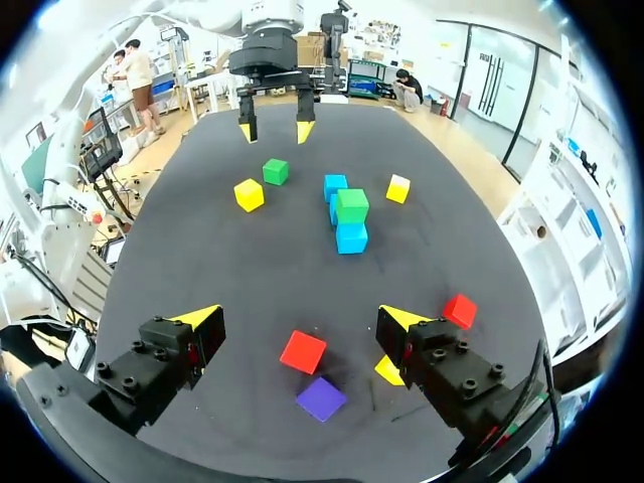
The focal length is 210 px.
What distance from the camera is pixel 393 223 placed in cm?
28.8

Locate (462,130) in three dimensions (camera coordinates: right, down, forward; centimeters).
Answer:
(281.1, -190.4, 277.8)

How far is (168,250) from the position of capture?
0.825 ft

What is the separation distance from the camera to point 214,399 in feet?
0.470

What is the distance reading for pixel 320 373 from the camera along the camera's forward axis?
6.63 inches

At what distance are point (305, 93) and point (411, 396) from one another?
402mm

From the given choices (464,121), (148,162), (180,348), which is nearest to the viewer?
(180,348)

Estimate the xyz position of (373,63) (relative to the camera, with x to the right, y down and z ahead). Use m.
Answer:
(1.231, -3.214, 2.903)

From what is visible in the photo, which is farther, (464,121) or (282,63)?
(464,121)

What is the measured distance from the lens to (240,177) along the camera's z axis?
0.350m

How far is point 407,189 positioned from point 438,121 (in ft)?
12.672

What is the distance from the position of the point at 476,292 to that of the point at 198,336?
0.310 m

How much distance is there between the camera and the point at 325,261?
249mm

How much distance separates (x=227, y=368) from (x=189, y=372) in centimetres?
13.5

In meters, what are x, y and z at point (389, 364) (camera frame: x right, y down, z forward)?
(0.071, 0.114, 0.151)

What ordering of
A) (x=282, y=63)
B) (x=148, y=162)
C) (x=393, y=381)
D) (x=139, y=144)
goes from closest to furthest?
1. (x=393, y=381)
2. (x=282, y=63)
3. (x=148, y=162)
4. (x=139, y=144)

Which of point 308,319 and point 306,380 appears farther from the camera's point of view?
point 308,319

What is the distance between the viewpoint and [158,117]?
219.8 centimetres

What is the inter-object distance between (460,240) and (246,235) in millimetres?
317

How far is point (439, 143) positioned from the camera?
7.261 ft

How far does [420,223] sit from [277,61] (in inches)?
11.99

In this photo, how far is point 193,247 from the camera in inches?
10.09

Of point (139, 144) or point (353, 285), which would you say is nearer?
point (353, 285)
